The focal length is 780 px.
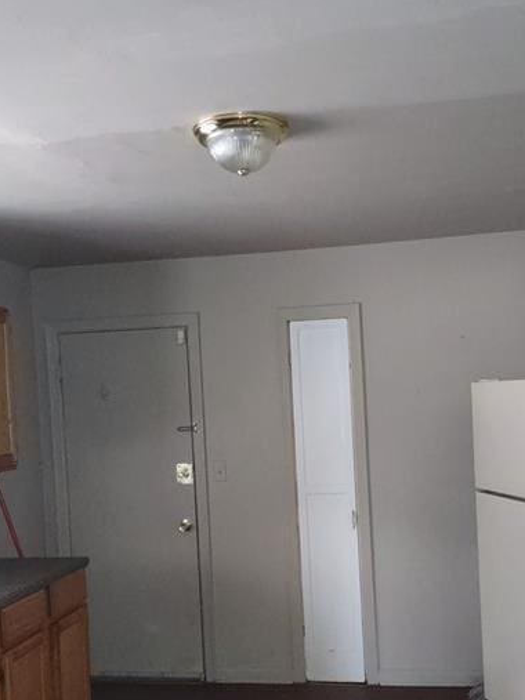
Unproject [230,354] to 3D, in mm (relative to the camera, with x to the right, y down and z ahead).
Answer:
(-173, 26, 4212)

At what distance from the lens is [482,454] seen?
3569 millimetres

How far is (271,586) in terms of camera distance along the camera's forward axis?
4086mm

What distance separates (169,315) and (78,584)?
1.52 meters

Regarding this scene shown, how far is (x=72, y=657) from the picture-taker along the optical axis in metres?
3.36

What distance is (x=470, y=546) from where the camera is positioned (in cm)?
390

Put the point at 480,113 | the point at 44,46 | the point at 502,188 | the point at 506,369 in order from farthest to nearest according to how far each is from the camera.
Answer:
1. the point at 506,369
2. the point at 502,188
3. the point at 480,113
4. the point at 44,46

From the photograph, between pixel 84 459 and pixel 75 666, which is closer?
pixel 75 666

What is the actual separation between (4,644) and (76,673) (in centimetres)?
61

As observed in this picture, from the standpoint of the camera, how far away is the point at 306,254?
4.14 m

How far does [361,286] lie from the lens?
4.08 meters

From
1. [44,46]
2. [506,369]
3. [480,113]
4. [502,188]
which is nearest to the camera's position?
[44,46]

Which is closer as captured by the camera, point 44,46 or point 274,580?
point 44,46

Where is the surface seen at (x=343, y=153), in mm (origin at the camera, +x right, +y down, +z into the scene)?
(256, -613, 2490)

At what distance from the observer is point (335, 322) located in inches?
165

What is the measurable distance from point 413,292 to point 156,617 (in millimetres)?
2250

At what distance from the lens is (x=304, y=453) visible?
418 centimetres

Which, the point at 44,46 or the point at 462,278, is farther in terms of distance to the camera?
the point at 462,278

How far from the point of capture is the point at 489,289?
13.0 feet

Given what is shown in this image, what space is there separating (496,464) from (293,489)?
114 centimetres

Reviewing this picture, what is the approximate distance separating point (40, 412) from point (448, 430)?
7.36ft

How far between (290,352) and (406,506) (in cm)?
102

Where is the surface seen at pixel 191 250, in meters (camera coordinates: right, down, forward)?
(-0.36, -0.50, 4.06)
